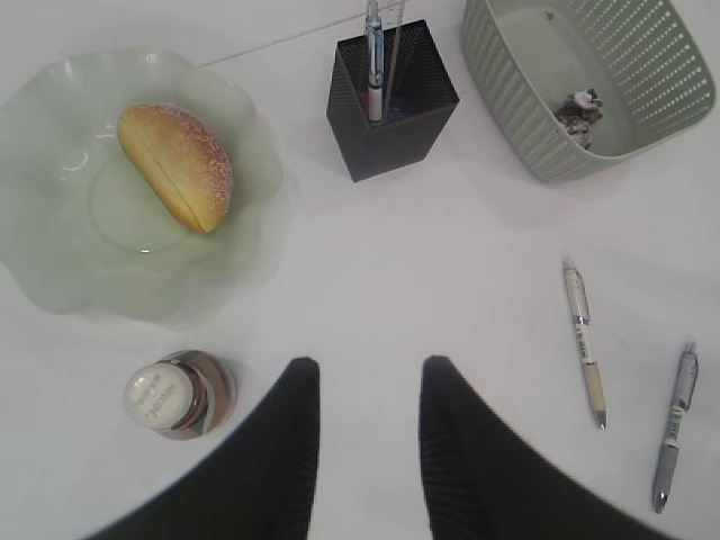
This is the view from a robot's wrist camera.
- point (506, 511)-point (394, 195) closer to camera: point (506, 511)
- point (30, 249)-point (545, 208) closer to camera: point (30, 249)
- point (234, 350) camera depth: 44.5 cm
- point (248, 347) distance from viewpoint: 44.7 cm
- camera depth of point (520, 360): 47.3 cm
